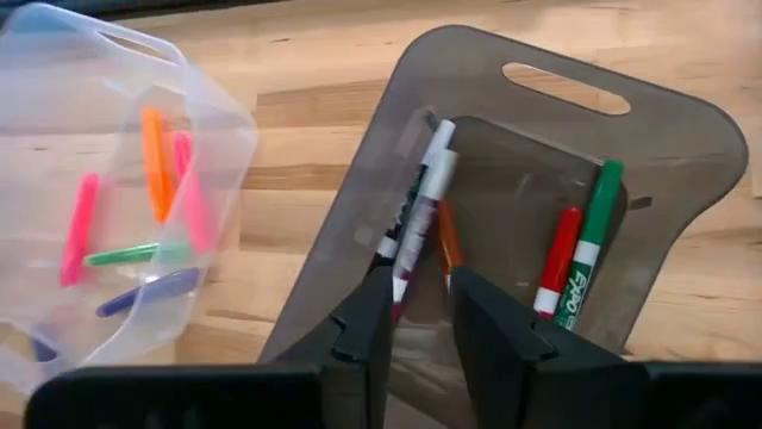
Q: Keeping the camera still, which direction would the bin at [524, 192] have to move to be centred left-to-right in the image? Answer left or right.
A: Left.
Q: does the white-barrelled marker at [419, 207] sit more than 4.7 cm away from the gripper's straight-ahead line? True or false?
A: False.
